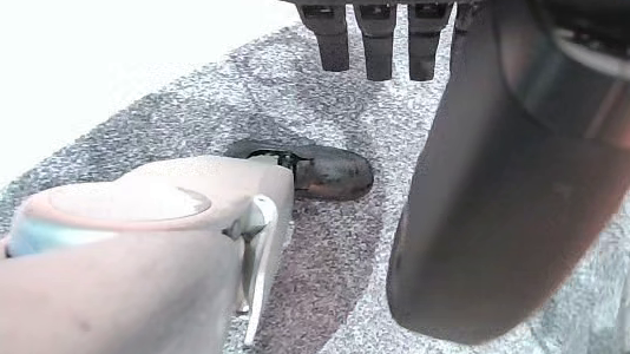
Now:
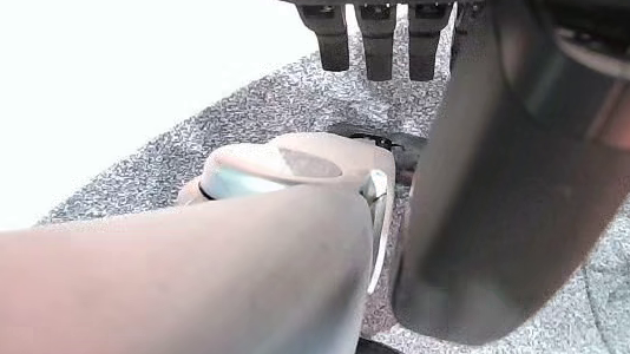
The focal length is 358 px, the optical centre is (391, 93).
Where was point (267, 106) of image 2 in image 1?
[153, 129]
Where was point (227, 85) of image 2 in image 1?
[103, 108]
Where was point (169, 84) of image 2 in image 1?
[31, 112]
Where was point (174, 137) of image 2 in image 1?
[40, 174]
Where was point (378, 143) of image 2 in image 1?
[281, 159]
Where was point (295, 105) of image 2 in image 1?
[187, 124]
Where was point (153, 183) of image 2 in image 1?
hidden
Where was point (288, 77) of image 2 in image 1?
[177, 93]
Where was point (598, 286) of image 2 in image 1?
hidden
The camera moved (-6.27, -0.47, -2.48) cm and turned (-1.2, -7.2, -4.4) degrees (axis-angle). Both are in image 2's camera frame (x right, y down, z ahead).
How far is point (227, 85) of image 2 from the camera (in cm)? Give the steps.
In image 1: (103, 108)
Lens distortion: small
Corrected for the turn = (103, 108) rotated by (1.2, 7.2, 4.4) degrees = (171, 81)
Shift in x = 171 - 227 = -56 px
Pixels from centre = 171 - 391 = -220 px
Depth = (focal length * move right - pixels from centre * move ahead) / shift = (358 * (-6.27) - (-220) * (-2.48)) / (-56) = (-2244.66 - 545.6) / (-56) = -2790.26 / (-56) = 49.8 cm
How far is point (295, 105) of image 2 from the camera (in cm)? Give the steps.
In image 1: (187, 124)
Lens distortion: small
Corrected for the turn = (187, 124) rotated by (1.2, 7.2, 4.4) degrees = (242, 102)
Shift in x = 242 - 295 = -53 px
Pixels from centre = 242 - 391 = -149 px
Depth = (focal length * move right - pixels from centre * move ahead) / shift = (358 * (-6.27) - (-149) * (-2.48)) / (-53) = (-2244.66 - 369.52) / (-53) = -2614.18 / (-53) = 49.3 cm
